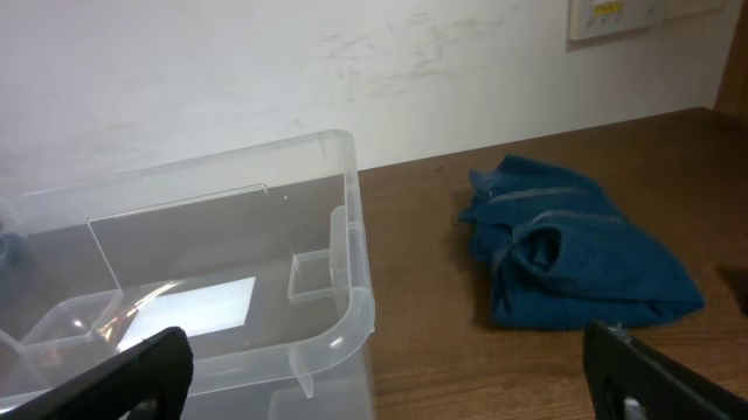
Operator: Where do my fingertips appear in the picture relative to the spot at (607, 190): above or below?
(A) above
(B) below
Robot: B
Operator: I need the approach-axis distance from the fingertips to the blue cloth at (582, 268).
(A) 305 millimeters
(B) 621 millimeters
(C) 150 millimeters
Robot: C
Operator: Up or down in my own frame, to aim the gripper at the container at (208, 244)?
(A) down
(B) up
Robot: A
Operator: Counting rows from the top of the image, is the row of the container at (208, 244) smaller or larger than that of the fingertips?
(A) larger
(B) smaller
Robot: B
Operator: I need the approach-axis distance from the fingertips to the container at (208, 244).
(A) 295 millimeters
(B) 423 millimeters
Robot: A
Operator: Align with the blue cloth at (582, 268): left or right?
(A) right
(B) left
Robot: A
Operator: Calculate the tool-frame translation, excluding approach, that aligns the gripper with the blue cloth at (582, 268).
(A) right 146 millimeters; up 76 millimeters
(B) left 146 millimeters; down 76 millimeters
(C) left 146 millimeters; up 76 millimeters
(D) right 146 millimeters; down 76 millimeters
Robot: D
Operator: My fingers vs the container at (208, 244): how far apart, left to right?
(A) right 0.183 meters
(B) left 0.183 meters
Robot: B
